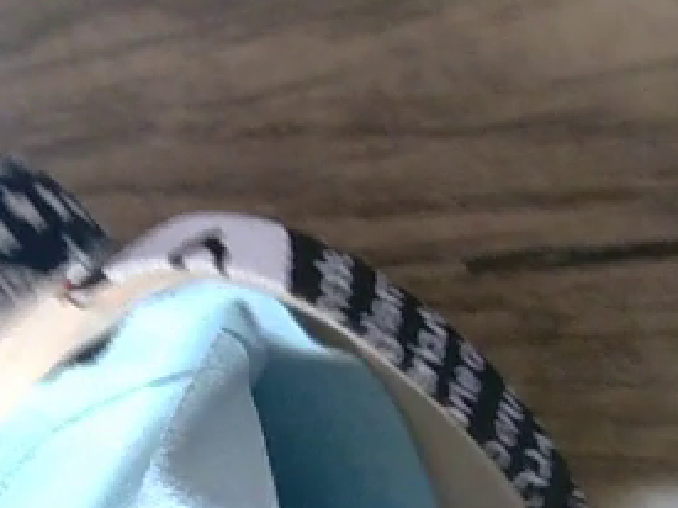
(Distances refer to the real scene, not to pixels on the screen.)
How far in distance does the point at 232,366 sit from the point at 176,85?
3.3 centimetres

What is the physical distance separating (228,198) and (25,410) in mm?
32

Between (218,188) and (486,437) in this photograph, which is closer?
(486,437)

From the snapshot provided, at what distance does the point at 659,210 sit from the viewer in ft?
0.280

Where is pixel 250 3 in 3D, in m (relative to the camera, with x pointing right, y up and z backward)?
(-0.009, 0.024, -0.098)

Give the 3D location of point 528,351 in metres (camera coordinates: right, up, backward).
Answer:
(0.019, -0.010, -0.097)

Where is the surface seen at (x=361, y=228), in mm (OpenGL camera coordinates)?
(2, 2, -101)

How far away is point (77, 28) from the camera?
11.0 cm

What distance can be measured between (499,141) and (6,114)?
6.5 cm

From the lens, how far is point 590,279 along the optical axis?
91mm

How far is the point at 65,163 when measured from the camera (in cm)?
12.0

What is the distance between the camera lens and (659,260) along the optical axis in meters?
0.087

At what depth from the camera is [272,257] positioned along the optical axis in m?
0.083

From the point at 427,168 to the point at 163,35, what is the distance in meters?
0.032

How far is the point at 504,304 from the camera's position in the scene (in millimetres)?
96

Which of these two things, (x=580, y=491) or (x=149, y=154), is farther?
(x=149, y=154)

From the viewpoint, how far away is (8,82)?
0.119m

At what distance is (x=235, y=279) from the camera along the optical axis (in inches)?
3.27

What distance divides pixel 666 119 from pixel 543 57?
0.011m

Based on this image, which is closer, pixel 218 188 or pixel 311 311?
pixel 311 311
